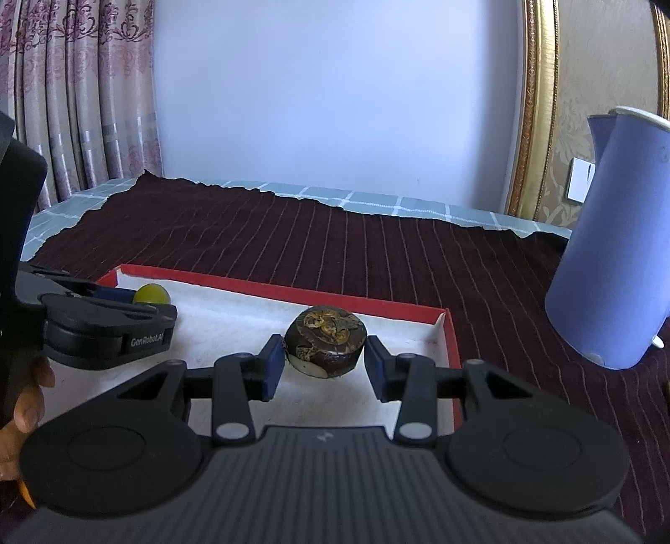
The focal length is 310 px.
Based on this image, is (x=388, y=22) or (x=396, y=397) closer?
(x=396, y=397)

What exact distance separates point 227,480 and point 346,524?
0.070 ft

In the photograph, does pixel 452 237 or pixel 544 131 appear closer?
pixel 452 237

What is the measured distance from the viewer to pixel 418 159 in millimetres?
720

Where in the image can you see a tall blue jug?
[616,260]

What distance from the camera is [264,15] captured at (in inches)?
26.08

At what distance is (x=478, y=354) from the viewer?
0.225m

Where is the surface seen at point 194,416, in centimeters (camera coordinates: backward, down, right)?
(-16.0, 9.0, -7.9)

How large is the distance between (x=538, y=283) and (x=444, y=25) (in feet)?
2.022

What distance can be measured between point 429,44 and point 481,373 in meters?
0.759

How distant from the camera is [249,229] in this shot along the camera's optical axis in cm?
42.2

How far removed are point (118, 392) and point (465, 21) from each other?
827mm

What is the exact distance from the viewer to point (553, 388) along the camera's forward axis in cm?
18.4

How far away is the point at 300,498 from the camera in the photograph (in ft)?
0.130

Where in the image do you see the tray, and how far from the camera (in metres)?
[448, 331], 0.209 metres

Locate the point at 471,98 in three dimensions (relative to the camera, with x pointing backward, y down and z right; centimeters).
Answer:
(-59.0, -38.9, 33.8)

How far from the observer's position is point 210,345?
0.233 m

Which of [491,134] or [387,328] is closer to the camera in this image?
[387,328]

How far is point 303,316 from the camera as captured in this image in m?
0.144
